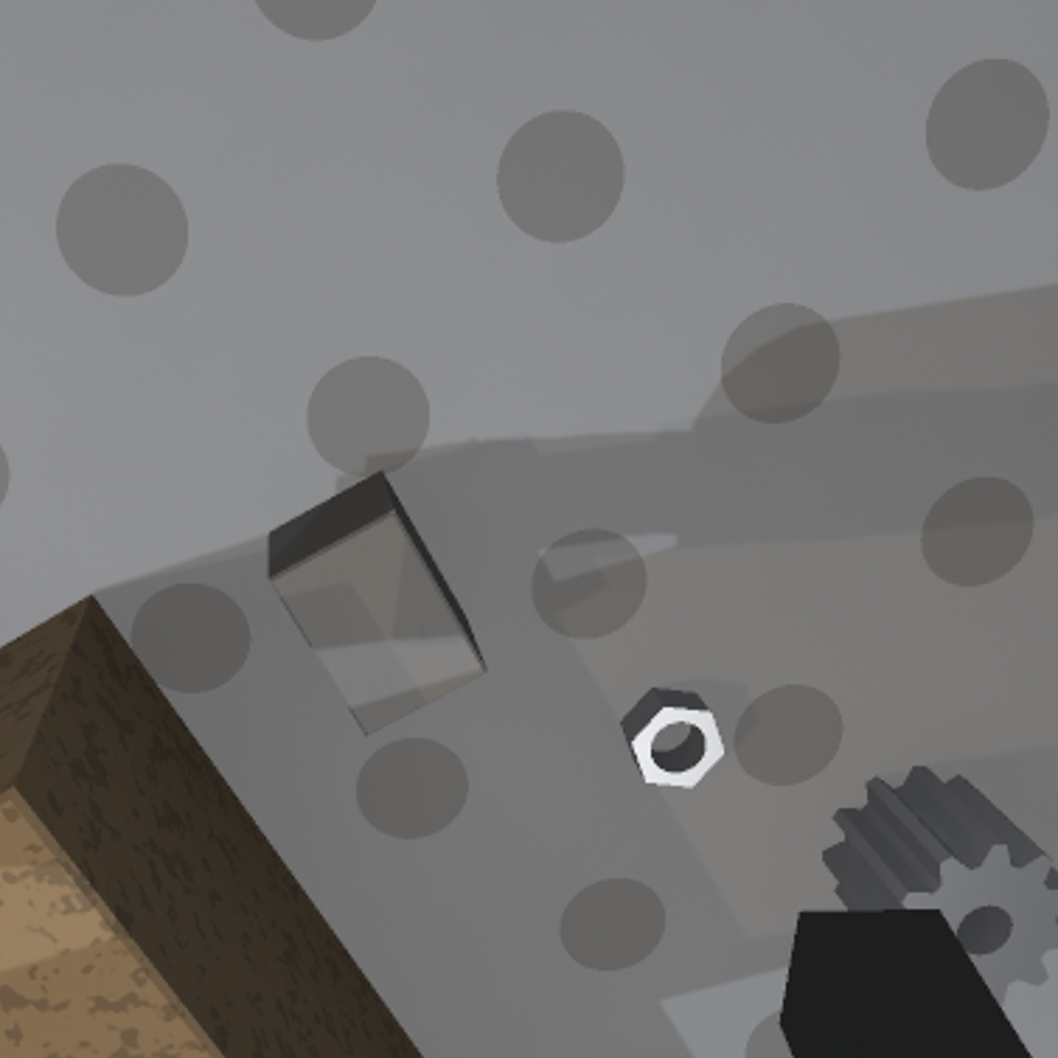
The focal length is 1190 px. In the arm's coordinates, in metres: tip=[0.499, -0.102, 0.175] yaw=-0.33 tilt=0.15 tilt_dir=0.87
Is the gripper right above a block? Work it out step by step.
Block: at (371, 604)
Where the gripper would land: (323, 623)
Error right in the picture ≈ 0.006 m
Error up in the picture ≈ 0.010 m
Picture right, in the arm's axes = (cos(yaw), sin(yaw)) = (cos(-0.33), sin(-0.33)) = (0.946, -0.324)
Picture up, in the arm's axes = (-sin(yaw), cos(yaw)) = (0.324, 0.946)
Move = error right × picture right + error up × picture up = 0.006 × (0.946, -0.324) + 0.010 × (0.324, 0.946) = (0.009, 0.008) m
Target = tip + move = (0.499, -0.102) + (0.009, 0.008) = (0.508, -0.094) m
Distance to move = √(0.009² + 0.008²) = 0.012 m
Lined up (within 0.02 m)? 0.012 < 0.02, so yes
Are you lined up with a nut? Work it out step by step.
Nut: at (683, 756)
Where the gripper would land: (323, 623)
Error right in the picture ≈ 0.056 m
Error up in the picture ≈ -0.023 m
Picture right, in the arm's axes = (cos(yaw), sin(yaw)) = (cos(-0.33), sin(-0.33)) = (0.946, -0.324)
Picture up, in the arm's axes = (-sin(yaw), cos(yaw)) = (0.324, 0.946)
Move = error right × picture right + error up × picture up = 0.056 × (0.946, -0.324) + (-0.023) × (0.324, 0.946) = (0.046, -0.040) m
Target = tip + move = (0.499, -0.102) + (0.046, -0.040) = (0.545, -0.142) m
Distance to move = √(0.046² + (-0.040)²) = 0.061 m
Lined up (within 0.02 m)? 0.061 ≥ 0.02, so no
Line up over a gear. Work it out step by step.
Gear: at (955, 874)
Where the gripper would land: (323, 623)
Error right in the picture ≈ 0.090 m
Error up in the picture ≈ -0.032 m
Picture right, in the arm's axes = (cos(yaw), sin(yaw)) = (cos(-0.33), sin(-0.33)) = (0.946, -0.324)
Picture up, in the arm's axes = (-sin(yaw), cos(yaw)) = (0.324, 0.946)
Move = error right × picture right + error up × picture up = 0.090 × (0.946, -0.324) + (-0.032) × (0.324, 0.946) = (0.075, -0.059) m
Target = tip + move = (0.499, -0.102) + (0.075, -0.059) = (0.574, -0.161) m
Distance to move = √(0.075² + (-0.059)²) = 0.095 m
Lined up before moving (within 0.02 m)? 0.095 ≥ 0.02, so no
